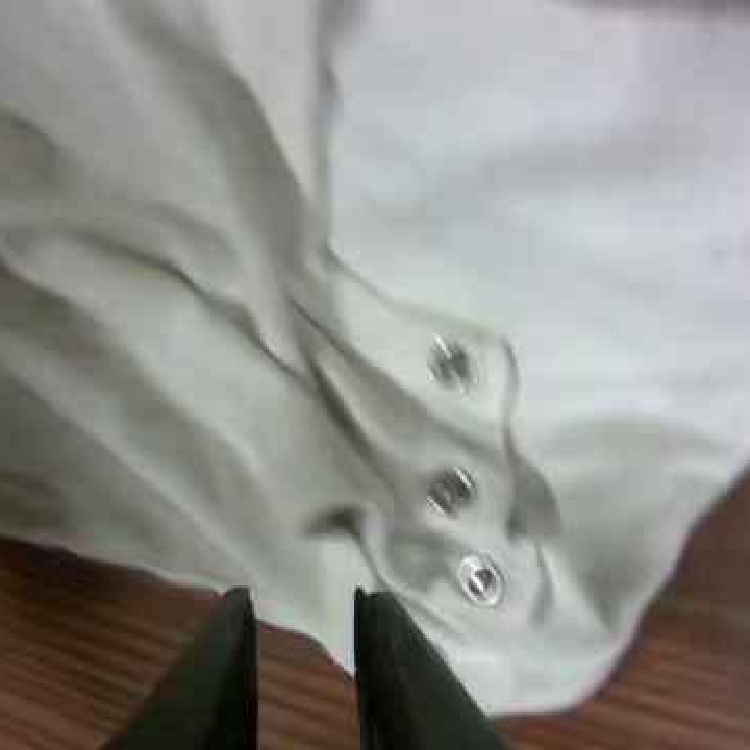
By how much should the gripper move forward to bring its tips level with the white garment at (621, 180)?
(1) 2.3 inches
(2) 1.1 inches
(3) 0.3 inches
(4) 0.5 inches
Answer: (1) 2.3 inches
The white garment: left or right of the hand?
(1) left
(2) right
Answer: (2) right
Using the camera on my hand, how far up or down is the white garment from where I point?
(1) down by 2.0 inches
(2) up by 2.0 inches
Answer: (2) up by 2.0 inches
